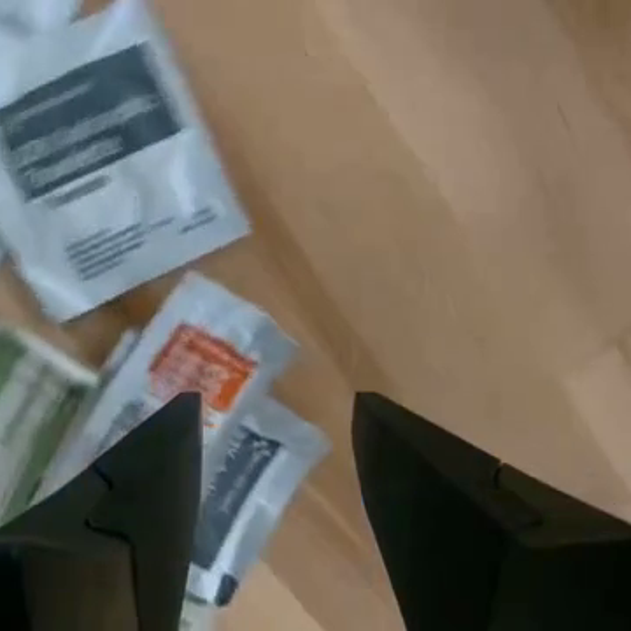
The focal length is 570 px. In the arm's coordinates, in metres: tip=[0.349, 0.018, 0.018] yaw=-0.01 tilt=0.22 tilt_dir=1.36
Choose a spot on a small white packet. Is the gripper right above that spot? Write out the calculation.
Small white packet: pixel (277, 446)
Where the gripper would land: (274, 381)
Offset right in the picture ~ 0.001 m
Offset up in the picture ~ -0.016 m
Picture right, in the arm's axes = (cos(yaw), sin(yaw)) = (cos(-0.01), sin(-0.01)) = (1.000, -0.010)
Picture up, in the arm's axes = (-sin(yaw), cos(yaw)) = (0.010, 1.000)
Move = offset right * picture right + offset up * picture up = 0.001 * (1.000, -0.010) + (-0.016) * (0.010, 1.000) = (0.001, -0.016) m
Target = tip + move = (0.349, 0.018) + (0.001, -0.016) = (0.350, 0.002) m
Length of the move = sqrt(0.001**2 + (-0.016)**2) = 0.016 m
Lined up (within 0.02 m)? 0.016 < 0.02, so yes
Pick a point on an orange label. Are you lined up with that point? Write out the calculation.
Orange label: pixel (198, 365)
Where the gripper would land: (274, 381)
Offset right in the picture ~ -0.017 m
Offset up in the picture ~ 0.004 m
Picture right, in the arm's axes = (cos(yaw), sin(yaw)) = (cos(-0.01), sin(-0.01)) = (1.000, -0.010)
Picture up, in the arm's axes = (-sin(yaw), cos(yaw)) = (0.010, 1.000)
Move = offset right * picture right + offset up * picture up = -0.017 * (1.000, -0.010) + 0.004 * (0.010, 1.000) = (-0.017, 0.004) m
Target = tip + move = (0.349, 0.018) + (-0.017, 0.004) = (0.332, 0.022) m
Length of the move = sqrt((-0.017)**2 + 0.004**2) = 0.017 m
Lined up (within 0.02 m)? 0.017 < 0.02, so yes
